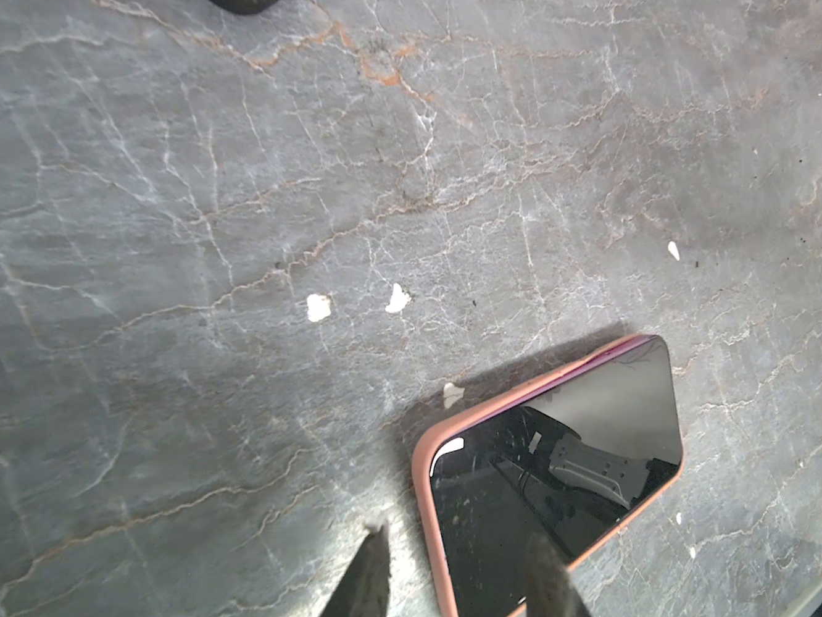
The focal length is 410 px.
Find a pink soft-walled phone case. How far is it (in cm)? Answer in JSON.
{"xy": [420, 469], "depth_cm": 14.1}
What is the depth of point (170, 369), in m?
0.118
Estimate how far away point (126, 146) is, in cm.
12.0
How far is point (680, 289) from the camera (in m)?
0.257
